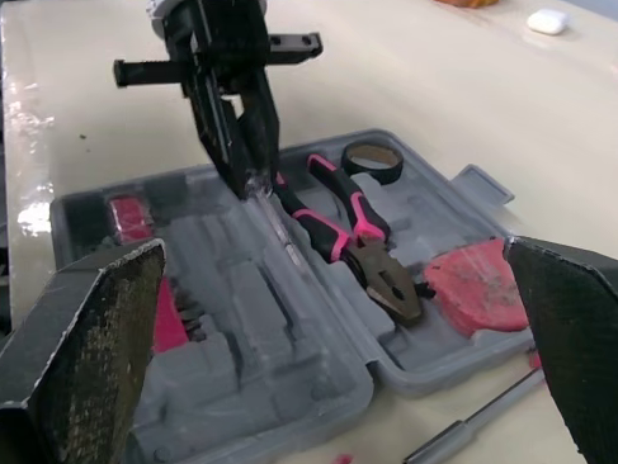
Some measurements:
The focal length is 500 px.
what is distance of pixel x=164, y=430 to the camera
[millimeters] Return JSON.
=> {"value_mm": 212}
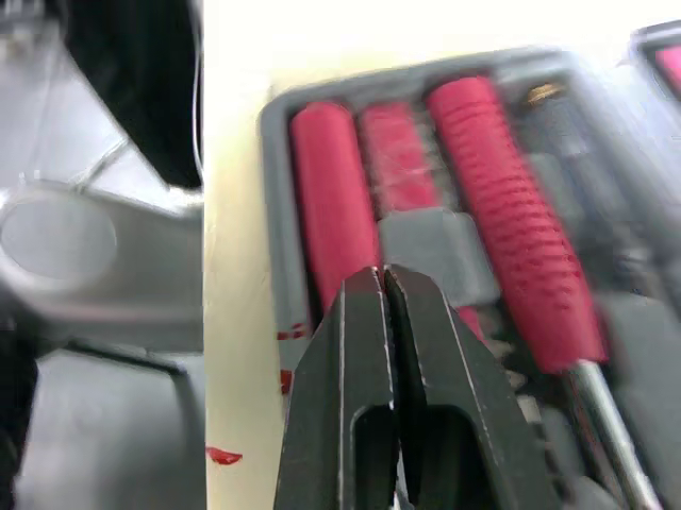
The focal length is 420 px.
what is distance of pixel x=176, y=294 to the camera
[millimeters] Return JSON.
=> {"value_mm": 260}
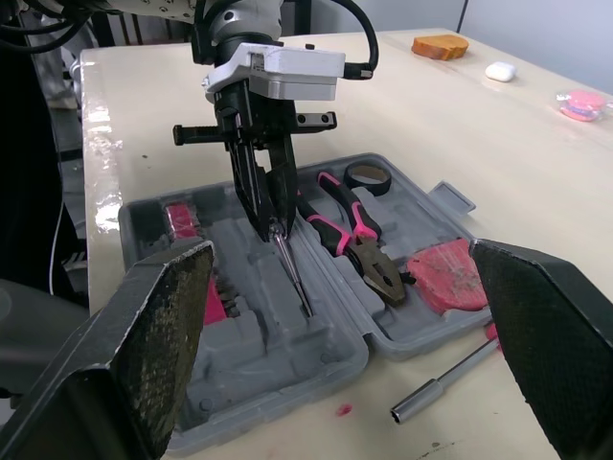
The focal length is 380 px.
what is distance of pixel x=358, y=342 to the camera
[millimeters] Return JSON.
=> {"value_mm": 219}
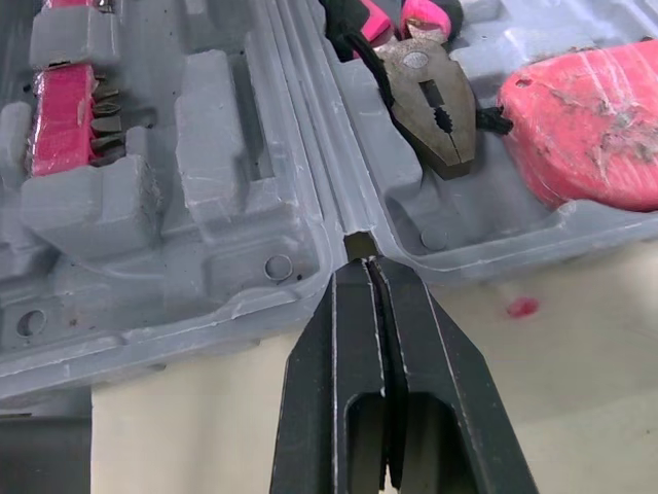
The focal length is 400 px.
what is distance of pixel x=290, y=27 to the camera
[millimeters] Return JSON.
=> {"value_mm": 146}
